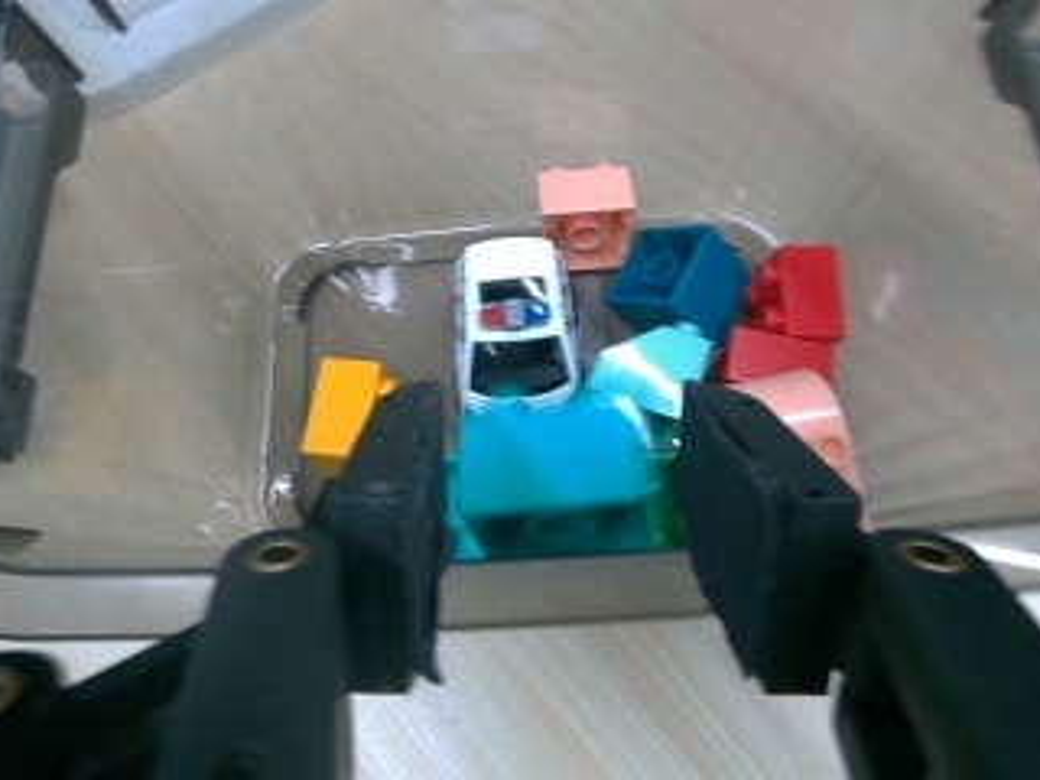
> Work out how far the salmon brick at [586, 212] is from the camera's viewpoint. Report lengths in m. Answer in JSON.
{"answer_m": 0.237}
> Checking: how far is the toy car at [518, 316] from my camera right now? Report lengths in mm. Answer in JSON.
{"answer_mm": 215}
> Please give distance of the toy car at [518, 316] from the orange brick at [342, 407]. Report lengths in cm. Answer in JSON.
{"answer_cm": 6.1}
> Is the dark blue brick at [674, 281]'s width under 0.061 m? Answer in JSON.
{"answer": true}
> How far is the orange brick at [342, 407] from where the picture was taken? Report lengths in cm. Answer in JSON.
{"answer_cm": 21.7}
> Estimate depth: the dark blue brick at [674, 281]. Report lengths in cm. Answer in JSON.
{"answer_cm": 23.2}
